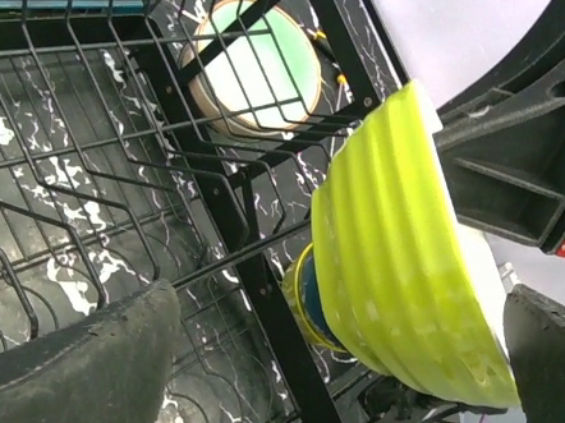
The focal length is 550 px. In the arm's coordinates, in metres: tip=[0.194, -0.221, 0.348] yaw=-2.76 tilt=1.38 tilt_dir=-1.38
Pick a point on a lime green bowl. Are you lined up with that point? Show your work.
Lime green bowl: pixel (408, 277)
Where the gripper would land if it went straight down: (4, 398)
Offset right in the picture ≈ 0.023 m
Offset up in the picture ≈ 0.008 m
Picture right, in the arm's axes = (cos(yaw), sin(yaw)) = (cos(-2.76), sin(-2.76)) = (-0.928, -0.372)
Picture up, in the arm's axes = (-sin(yaw), cos(yaw)) = (0.372, -0.928)
Move = offset right · picture right + offset up · picture up = 0.023 · (-0.928, -0.372) + 0.008 · (0.372, -0.928) = (-0.018, -0.016) m
Goal = tip + move = (0.194, -0.221) + (-0.018, -0.016) = (0.176, -0.237) m
Distance to move = √((-0.018)² + (-0.016)²) = 0.024 m
Lined up (within 0.02 m)? 0.024 ≥ 0.02, so no
